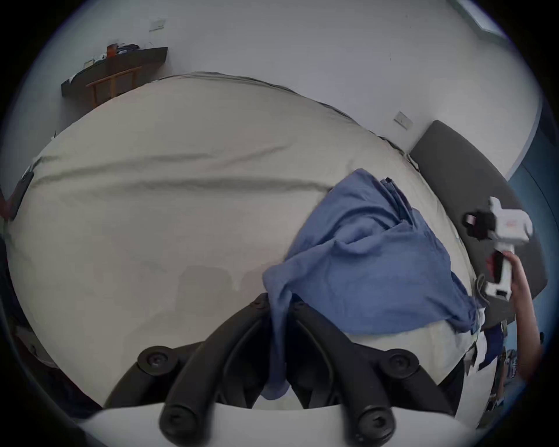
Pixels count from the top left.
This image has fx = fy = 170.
- depth difference (the surface at (297, 83) farther than the surface at (327, 280)): 73.1 cm
- distance from camera to the surface at (232, 179): 23.3 cm
- the surface at (371, 247) distance from lens: 20.7 cm
- the surface at (393, 154) camera depth: 86.6 cm
- distance between the surface at (371, 247) and the surface at (186, 140): 36.6 cm
- camera-nearest of the surface at (159, 259) and the surface at (186, 140): the surface at (159, 259)
- the surface at (393, 154) → the surface at (327, 280) length: 111.9 cm
